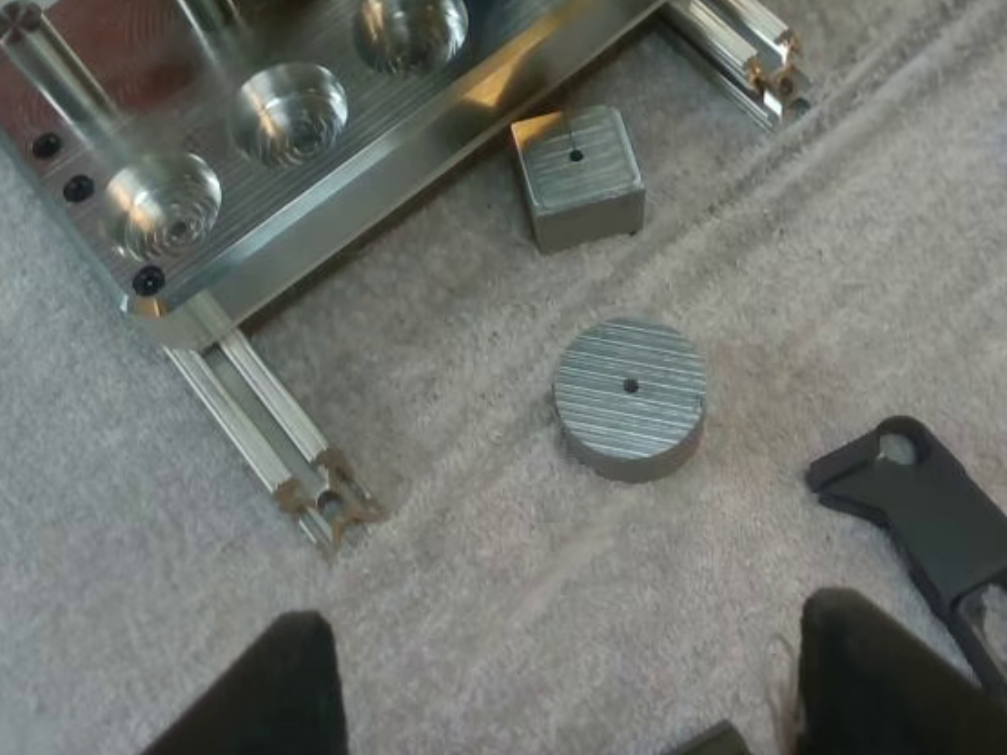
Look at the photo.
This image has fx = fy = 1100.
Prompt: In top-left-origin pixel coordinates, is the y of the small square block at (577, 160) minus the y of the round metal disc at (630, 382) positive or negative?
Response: negative

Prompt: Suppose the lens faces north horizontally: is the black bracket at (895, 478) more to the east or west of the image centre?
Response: east

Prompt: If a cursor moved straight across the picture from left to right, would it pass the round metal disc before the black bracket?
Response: yes

